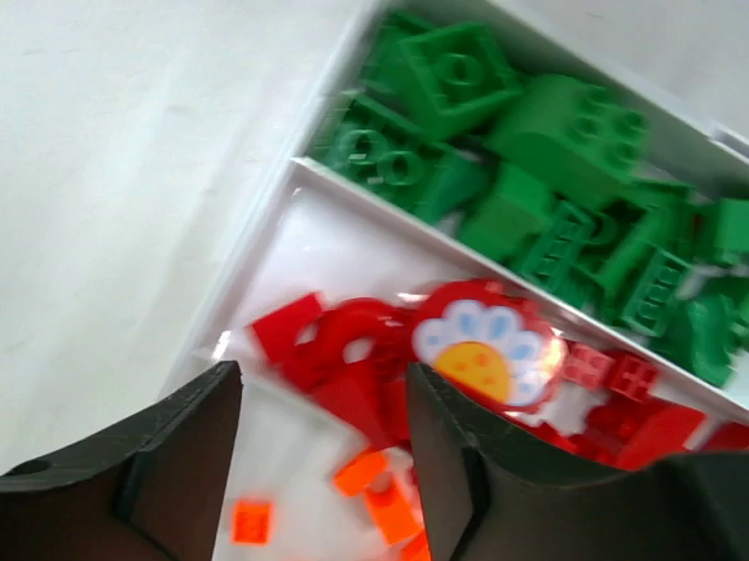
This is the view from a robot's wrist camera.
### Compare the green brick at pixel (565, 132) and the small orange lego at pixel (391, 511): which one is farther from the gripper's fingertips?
the green brick

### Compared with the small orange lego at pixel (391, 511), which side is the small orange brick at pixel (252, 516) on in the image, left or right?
left

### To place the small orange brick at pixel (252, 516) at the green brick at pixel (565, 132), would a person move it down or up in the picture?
up

